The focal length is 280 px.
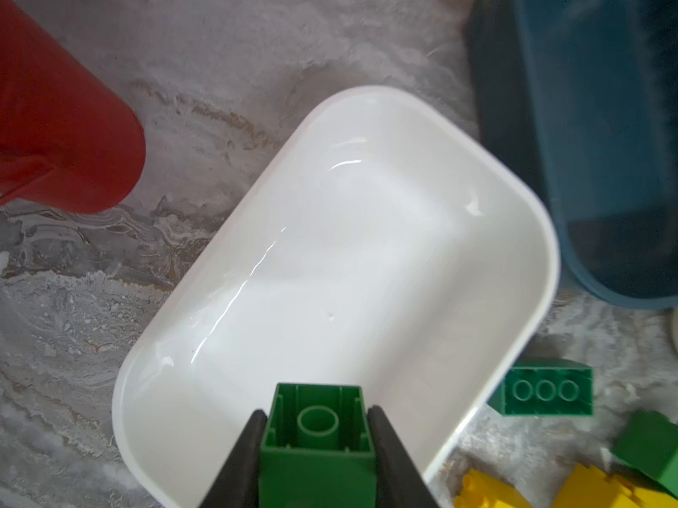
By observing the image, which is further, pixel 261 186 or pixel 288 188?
pixel 288 188

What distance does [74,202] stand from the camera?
178mm

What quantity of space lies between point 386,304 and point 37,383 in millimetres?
268

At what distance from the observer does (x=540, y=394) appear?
0.21 meters

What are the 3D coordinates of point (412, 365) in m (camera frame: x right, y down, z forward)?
(0.049, 0.071, 0.197)

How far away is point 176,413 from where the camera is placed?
0.592ft

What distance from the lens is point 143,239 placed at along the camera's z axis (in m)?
0.20

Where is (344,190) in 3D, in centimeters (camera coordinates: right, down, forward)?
(0.3, -4.5, 21.8)

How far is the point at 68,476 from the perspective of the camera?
189mm

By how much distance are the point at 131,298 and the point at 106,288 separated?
0.02 metres

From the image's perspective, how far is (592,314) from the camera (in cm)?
23.9

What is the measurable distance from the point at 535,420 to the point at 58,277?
379 mm

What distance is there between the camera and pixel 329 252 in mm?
214

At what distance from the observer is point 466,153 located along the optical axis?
0.17m

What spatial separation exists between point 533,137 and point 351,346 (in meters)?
0.17

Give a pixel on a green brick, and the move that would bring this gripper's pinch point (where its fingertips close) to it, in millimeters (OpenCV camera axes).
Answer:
(315, 439), offset (2, -3, -11)

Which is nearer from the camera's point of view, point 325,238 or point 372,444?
point 372,444

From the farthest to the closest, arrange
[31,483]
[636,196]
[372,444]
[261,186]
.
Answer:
[636,196], [31,483], [261,186], [372,444]
